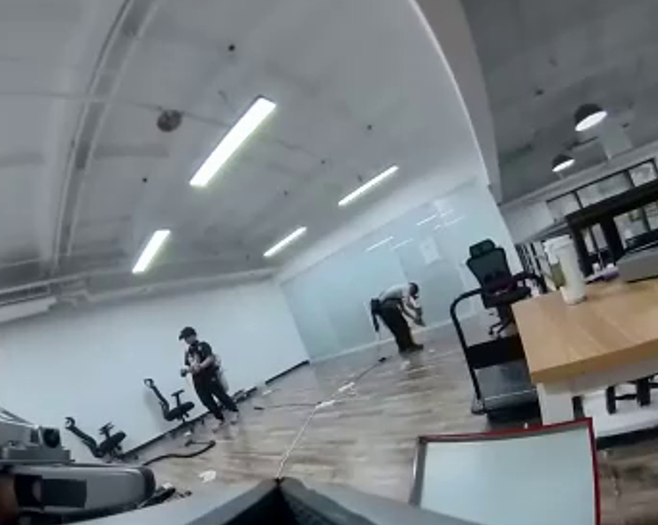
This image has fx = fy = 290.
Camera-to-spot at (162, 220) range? 14.7 feet
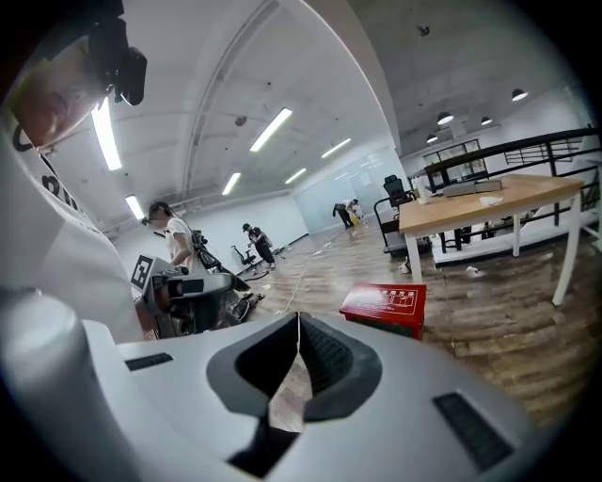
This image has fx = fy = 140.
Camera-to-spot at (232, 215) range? 17.4 feet
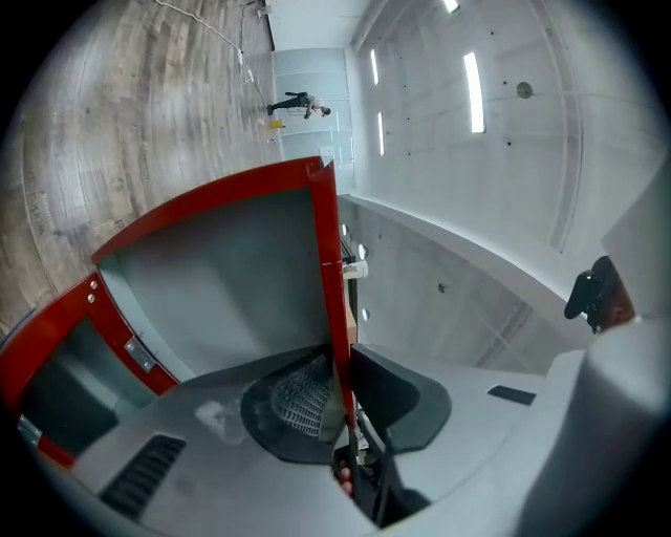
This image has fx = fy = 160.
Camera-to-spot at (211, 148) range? 2.8 feet
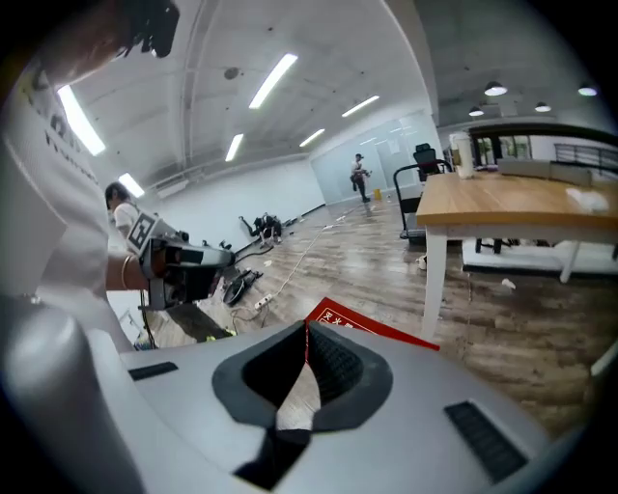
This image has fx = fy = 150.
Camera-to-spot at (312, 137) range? 15.6 feet
